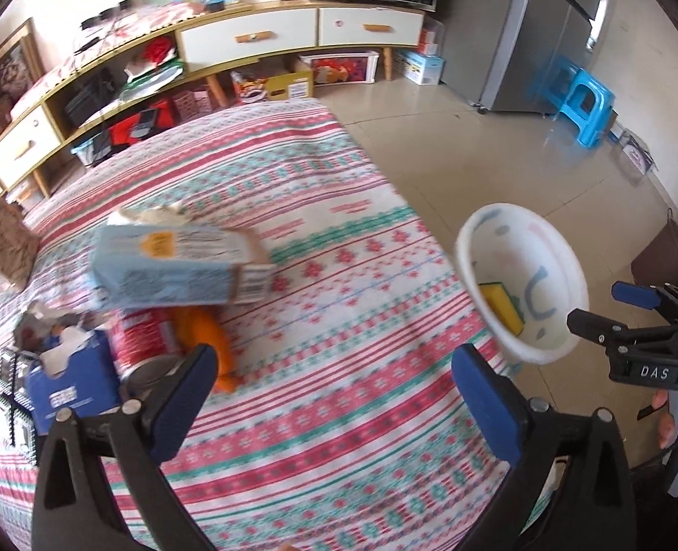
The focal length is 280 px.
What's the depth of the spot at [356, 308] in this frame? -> ~0.205 m
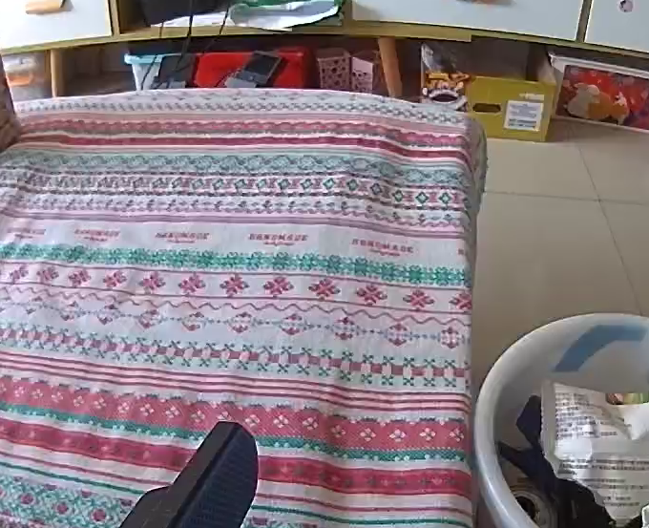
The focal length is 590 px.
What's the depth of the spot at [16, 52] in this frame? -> ~1.290 m
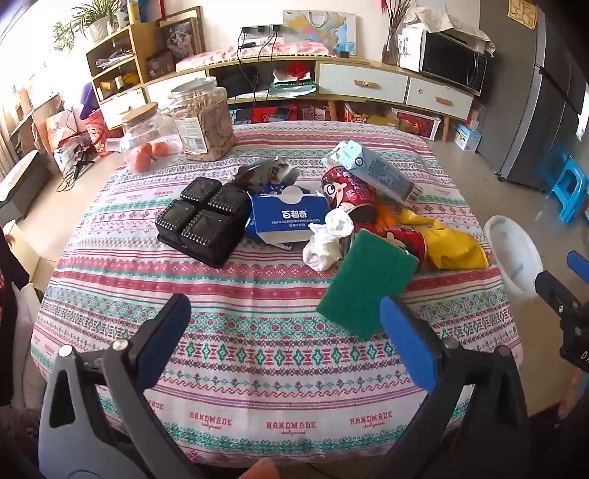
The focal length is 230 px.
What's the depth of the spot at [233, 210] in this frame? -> ~0.261 m
